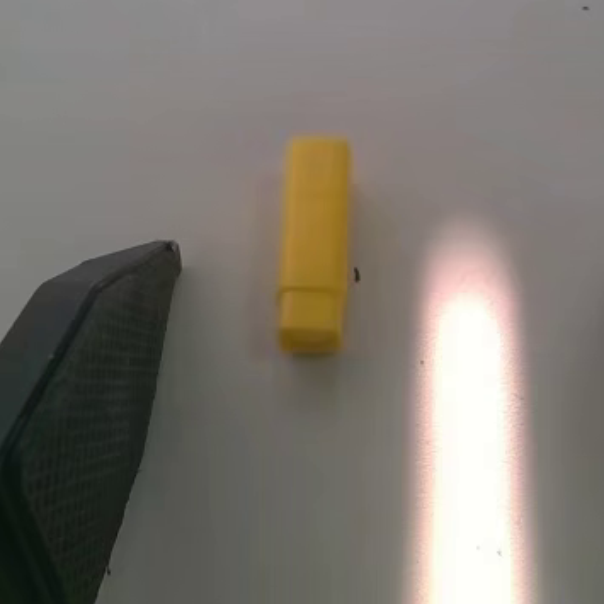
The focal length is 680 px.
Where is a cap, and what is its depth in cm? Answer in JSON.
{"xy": [312, 244], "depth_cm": 9.8}
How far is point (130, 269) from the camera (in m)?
0.083
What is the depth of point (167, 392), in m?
0.096
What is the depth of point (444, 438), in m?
0.095
